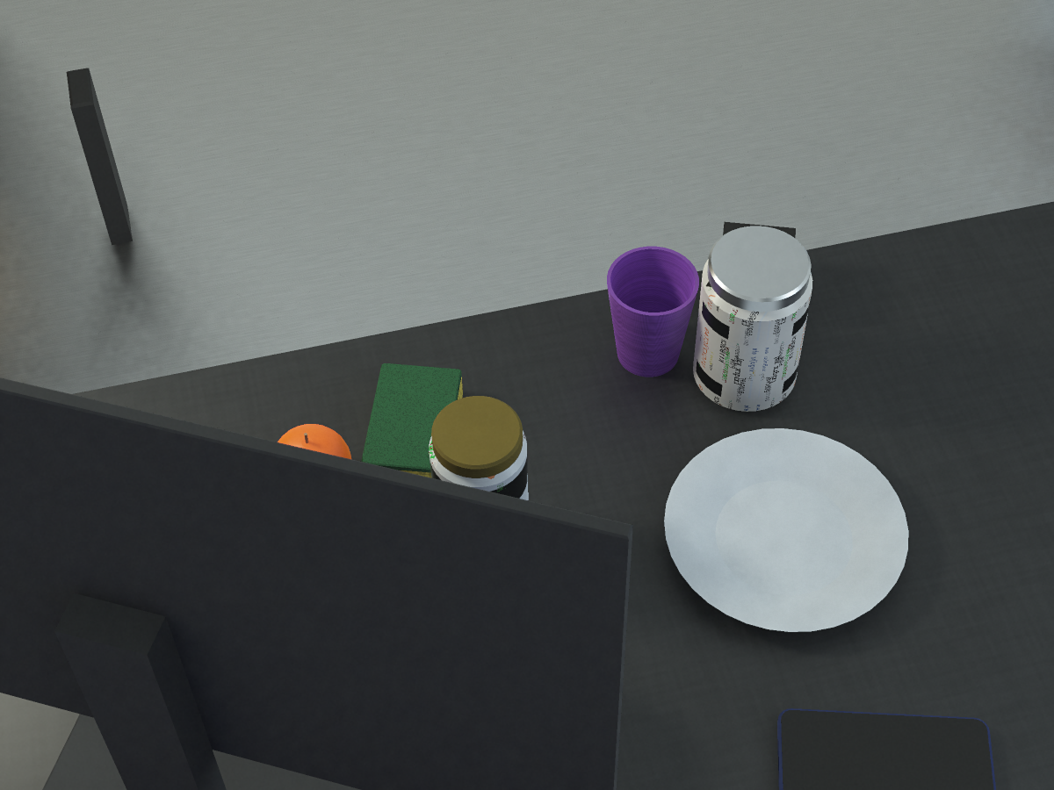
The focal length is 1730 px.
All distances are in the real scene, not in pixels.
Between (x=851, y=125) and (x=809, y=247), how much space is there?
0.282 metres

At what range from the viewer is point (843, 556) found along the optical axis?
1292 millimetres

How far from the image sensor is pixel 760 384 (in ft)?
4.416

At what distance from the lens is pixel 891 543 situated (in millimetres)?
1285

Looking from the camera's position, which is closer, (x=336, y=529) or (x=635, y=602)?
(x=336, y=529)

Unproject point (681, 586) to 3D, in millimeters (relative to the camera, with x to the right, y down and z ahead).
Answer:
(114, 142, 1283)

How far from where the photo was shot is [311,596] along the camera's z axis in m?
0.887

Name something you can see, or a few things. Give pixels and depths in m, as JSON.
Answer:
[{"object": "cup", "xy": [651, 291], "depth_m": 1.400}, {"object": "sponge", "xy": [407, 415], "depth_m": 1.345}]

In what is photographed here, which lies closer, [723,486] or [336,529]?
[336,529]

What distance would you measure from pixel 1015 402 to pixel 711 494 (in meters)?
0.267

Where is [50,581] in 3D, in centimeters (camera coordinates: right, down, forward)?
(-26.4, 10.4, 96.1)

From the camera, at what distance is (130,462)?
32.77 inches

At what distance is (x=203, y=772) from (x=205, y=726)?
3.5 centimetres

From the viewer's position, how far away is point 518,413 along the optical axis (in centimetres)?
138.3

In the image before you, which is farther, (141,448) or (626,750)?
(626,750)

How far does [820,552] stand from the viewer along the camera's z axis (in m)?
1.294

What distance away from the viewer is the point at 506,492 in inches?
48.04

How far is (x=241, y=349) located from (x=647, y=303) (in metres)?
1.231
